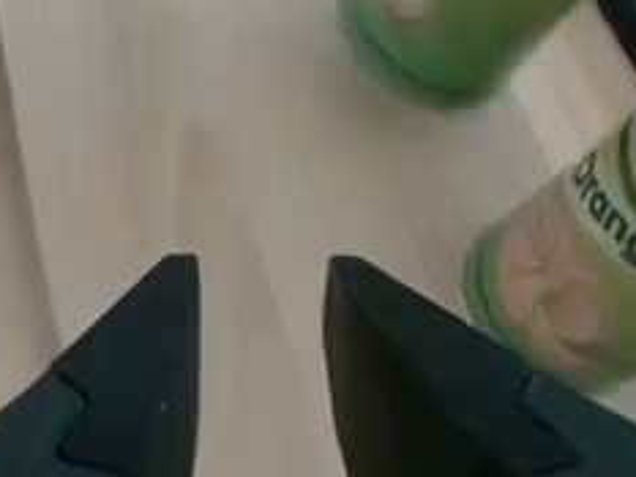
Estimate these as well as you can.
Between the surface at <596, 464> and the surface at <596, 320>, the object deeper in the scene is the surface at <596, 320>.
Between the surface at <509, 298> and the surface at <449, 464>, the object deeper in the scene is the surface at <509, 298>.
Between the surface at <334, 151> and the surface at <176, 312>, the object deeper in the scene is the surface at <334, 151>.
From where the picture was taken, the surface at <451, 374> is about 7.9cm away.
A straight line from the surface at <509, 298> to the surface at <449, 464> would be 23.1cm long.
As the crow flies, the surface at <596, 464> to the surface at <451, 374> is 1.6cm.
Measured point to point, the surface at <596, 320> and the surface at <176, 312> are 21.0cm apart.
